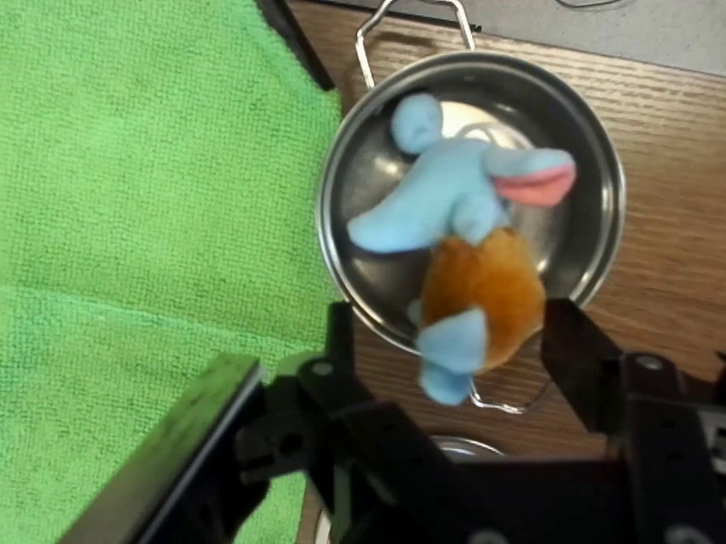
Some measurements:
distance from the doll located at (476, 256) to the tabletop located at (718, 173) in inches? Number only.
5.1
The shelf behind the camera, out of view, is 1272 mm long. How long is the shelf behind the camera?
1272 mm
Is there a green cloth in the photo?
Yes, there is.
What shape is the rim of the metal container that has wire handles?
The rim is round.
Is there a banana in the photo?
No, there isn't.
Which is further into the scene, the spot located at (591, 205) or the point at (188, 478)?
spot located at (591, 205)
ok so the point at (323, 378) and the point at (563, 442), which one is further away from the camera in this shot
point at (563, 442)
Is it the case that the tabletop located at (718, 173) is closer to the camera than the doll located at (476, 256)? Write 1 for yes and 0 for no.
0
